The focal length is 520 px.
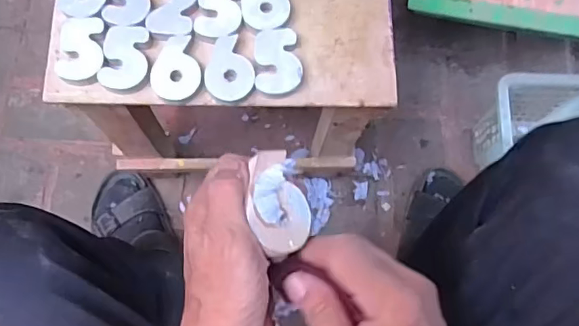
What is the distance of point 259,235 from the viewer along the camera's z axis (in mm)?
304

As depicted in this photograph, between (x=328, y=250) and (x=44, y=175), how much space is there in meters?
0.670

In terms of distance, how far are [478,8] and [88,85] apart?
49.8 centimetres

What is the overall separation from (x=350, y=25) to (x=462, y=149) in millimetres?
430

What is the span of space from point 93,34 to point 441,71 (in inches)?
24.15

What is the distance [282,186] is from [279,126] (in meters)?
0.540

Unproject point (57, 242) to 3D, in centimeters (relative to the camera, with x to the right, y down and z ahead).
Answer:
(-15.0, 5.2, 33.4)

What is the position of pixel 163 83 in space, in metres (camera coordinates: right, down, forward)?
(-0.115, -0.072, 0.471)

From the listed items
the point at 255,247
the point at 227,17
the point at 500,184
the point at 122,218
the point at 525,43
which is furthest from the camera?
the point at 525,43

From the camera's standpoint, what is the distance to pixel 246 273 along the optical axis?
0.291 metres

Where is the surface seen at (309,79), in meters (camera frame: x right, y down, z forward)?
(0.019, -0.079, 0.493)

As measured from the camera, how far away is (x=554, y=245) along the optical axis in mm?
338

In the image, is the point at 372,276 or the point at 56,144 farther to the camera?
the point at 56,144

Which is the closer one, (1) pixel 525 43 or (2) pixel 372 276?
(2) pixel 372 276

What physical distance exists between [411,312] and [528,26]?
54.6cm

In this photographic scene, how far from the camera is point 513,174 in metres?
0.374

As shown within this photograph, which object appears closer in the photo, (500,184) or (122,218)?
(500,184)

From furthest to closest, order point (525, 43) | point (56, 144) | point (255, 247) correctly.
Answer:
1. point (525, 43)
2. point (56, 144)
3. point (255, 247)

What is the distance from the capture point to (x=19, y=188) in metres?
0.824

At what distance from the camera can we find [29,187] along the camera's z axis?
0.826 metres

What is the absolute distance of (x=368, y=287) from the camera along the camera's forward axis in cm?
29.9

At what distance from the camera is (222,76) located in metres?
0.476

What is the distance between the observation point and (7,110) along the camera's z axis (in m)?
0.852
